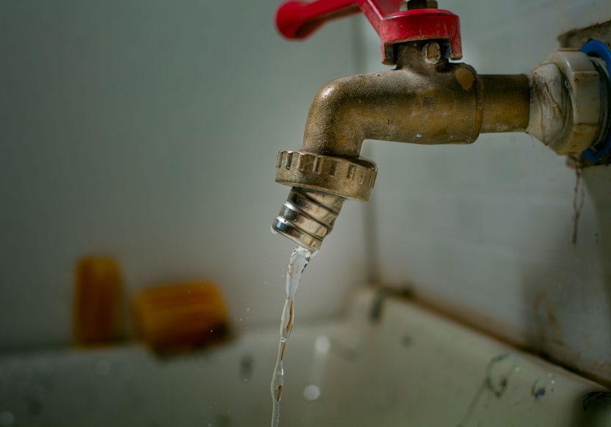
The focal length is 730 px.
1. What's the camera's distance to the threaded nozzle?
~23.7 cm.
2. Quick one: depth of the brass faucet body near <401, 118>?
~24.3 cm.
3. Distance of the brass coupling nut from the lens?
~23.3 cm.
4. Estimate depth: pixel <478, 16>.
~33.3 cm.
5. What's the range from the camera to pixel <541, 290>?
~30.5 cm.
6. Checking: how far is pixel <289, 167> from my camera right now?
~23.7 cm.
7. How far back from the lens is pixel <499, 116>?
~25.0 cm.
8. How far do you reckon the brass faucet body near <401, 118> is from the brass coupling nut near <327, 174>?
~3.3 cm.
